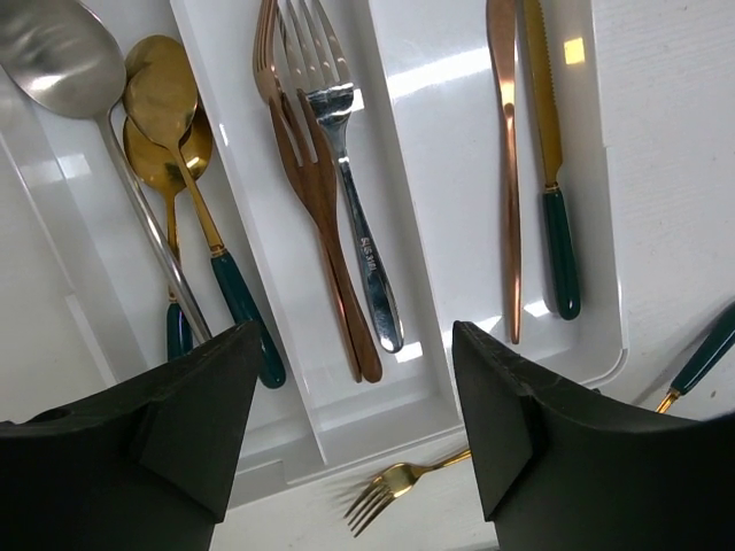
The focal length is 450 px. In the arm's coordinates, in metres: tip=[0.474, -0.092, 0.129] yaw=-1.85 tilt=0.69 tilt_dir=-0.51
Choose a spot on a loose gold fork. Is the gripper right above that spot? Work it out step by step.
Loose gold fork: at (396, 483)
Where the gripper would land: (326, 272)
Offset right in the image ≈ 0.043 m
Offset up in the image ≈ -0.149 m
Image right, in the arm's axes = (cos(yaw), sin(yaw)) = (cos(-1.85), sin(-1.85)) = (-0.276, -0.961)
Image up, in the arm's axes = (-sin(yaw), cos(yaw)) = (0.961, -0.276)
Move = offset right × image right + offset up × image up = 0.043 × (-0.276, -0.961) + (-0.149) × (0.961, -0.276) = (-0.155, 0.000) m
Target = tip + move = (0.474, -0.092) + (-0.155, 0.000) = (0.319, -0.092) m
Length of the move = √((-0.155)² + 0.000²) = 0.155 m
Lined up (within 0.02 m)? 0.155 ≥ 0.02, so no
